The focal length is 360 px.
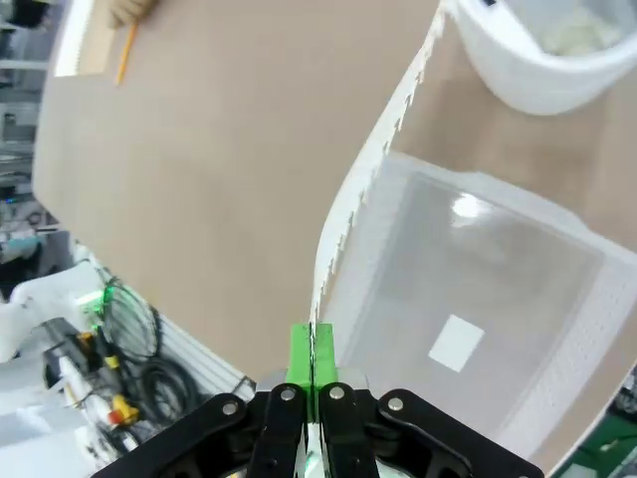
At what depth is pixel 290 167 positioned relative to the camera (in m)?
0.369

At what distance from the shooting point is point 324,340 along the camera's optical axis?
128 mm

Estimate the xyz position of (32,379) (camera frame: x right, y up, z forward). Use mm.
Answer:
(-2550, -1177, 2337)

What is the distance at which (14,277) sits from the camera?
2.544 metres

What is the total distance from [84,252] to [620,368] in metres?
1.127

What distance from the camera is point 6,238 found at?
1839 millimetres

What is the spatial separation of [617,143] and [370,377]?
33.2 centimetres

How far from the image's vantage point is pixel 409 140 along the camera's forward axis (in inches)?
12.10

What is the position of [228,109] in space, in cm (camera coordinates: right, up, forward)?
(-10.5, 16.3, 39.5)

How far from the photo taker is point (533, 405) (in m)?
0.285

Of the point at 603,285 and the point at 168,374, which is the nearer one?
the point at 603,285

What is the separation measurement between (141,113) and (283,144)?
0.874 feet

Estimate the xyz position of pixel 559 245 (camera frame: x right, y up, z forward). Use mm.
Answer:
(205, 2, 259)

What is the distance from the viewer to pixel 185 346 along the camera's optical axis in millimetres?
723

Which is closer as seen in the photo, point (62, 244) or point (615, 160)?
point (615, 160)

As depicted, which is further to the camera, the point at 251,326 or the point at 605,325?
the point at 251,326

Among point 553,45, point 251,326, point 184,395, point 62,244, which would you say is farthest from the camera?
point 62,244

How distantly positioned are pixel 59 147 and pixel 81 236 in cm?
22.1

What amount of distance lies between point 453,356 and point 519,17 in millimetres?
316

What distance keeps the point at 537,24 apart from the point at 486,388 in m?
0.338

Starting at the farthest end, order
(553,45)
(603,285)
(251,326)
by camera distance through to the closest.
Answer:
(251,326)
(603,285)
(553,45)

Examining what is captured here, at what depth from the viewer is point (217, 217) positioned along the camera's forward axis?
1.404ft

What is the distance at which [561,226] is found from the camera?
0.256 m
